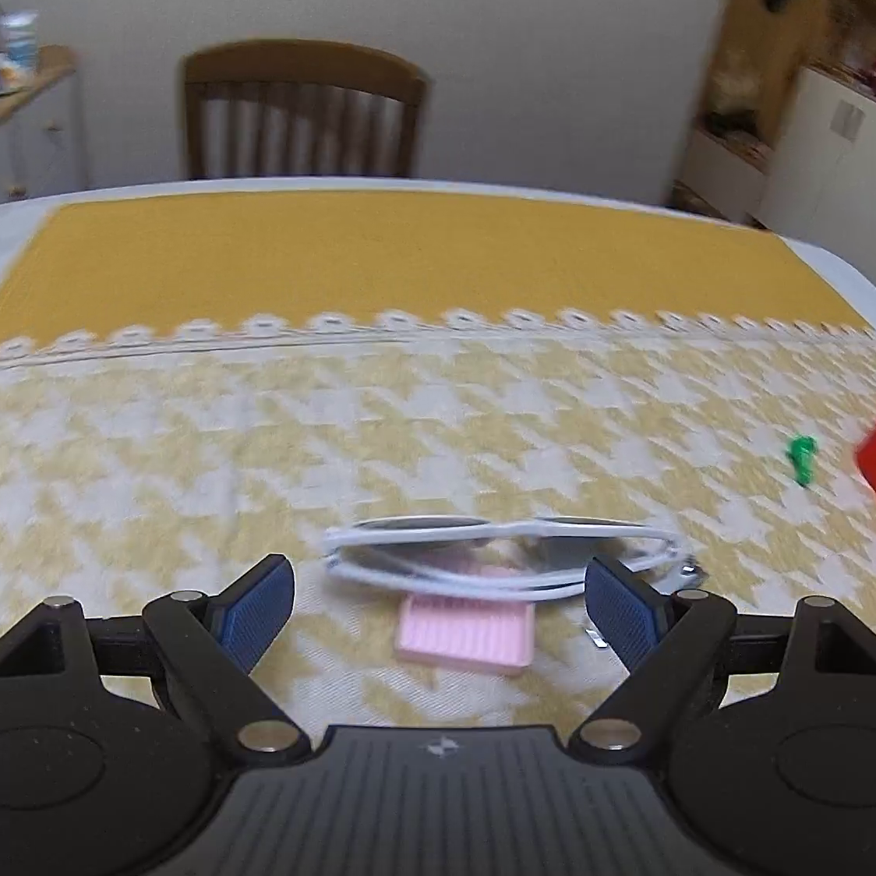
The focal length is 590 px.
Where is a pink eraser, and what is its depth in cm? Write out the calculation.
Location: (467, 630)
Endpoints: (396, 630), (534, 639)
Span in the image = sqrt((534 - 396)^2 + (639 - 630)^2) = 138 px
True span: about 4.5 cm
Distance = focal length * true span / span in the image = 590 * 4.5 / 138 = 19.2 cm
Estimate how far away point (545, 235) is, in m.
0.407
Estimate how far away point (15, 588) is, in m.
0.165
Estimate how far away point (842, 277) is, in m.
0.506
